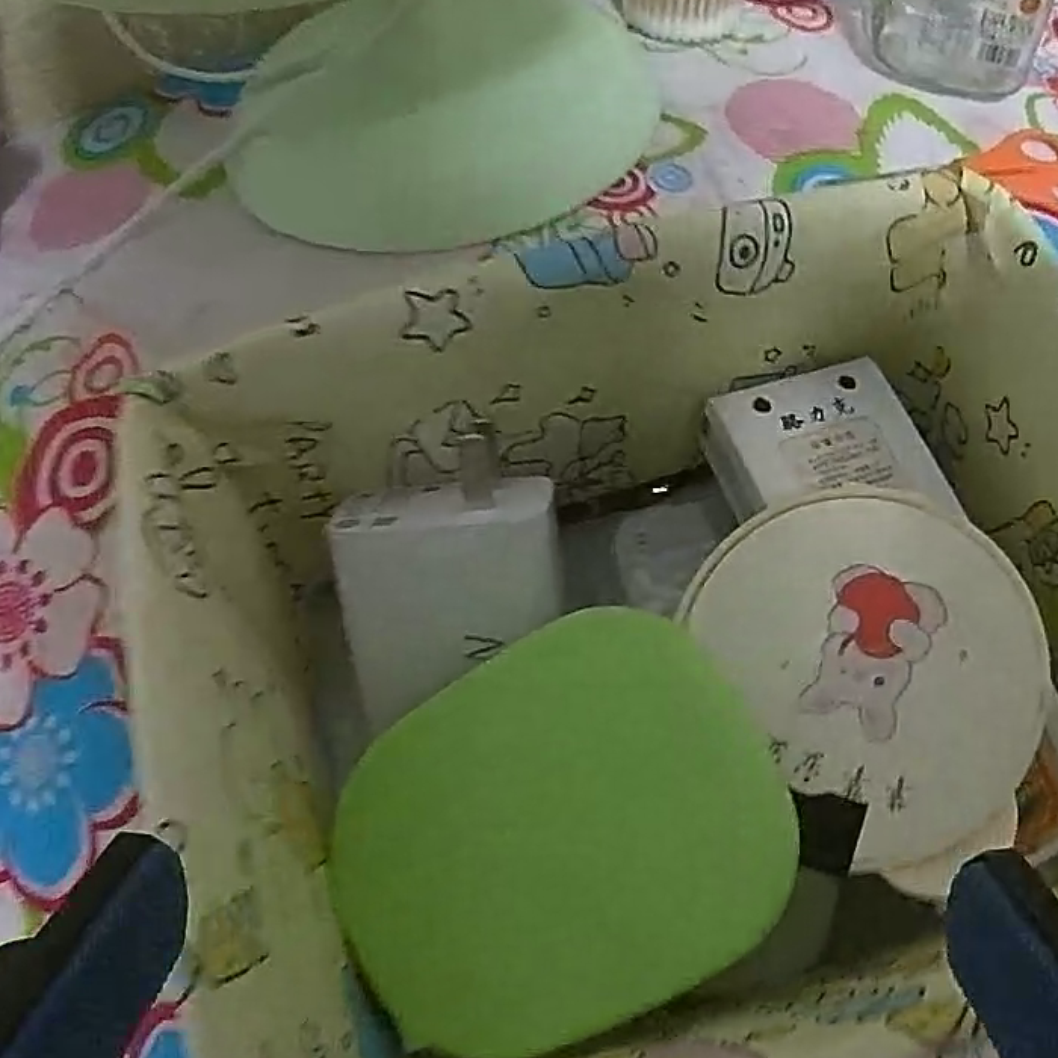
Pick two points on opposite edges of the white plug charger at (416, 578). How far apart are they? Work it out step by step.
Real span ≈ 5.4 cm
Edge pixels: (342, 627), (553, 489)
Span in pixels = √((553 - 342)² + (627 - 489)²) = 252 px
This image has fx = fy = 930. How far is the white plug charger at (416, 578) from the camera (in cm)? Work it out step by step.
Depth = focal length × real span / span in pixels = 930 × 5.4 / 252 = 19.9 cm
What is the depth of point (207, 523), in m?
0.18
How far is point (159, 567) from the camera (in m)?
0.15
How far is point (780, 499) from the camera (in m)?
0.19
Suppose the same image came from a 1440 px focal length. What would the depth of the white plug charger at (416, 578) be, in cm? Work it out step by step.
Depth = focal length × real span / span in pixels = 1440 × 5.4 / 252 = 30.9 cm
